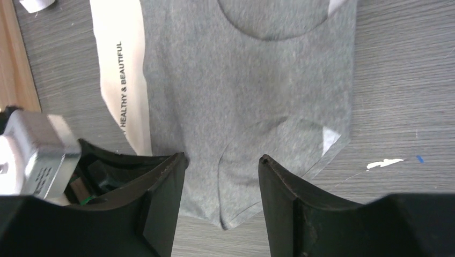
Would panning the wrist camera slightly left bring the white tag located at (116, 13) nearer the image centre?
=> yes
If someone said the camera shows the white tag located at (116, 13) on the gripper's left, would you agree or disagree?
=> agree
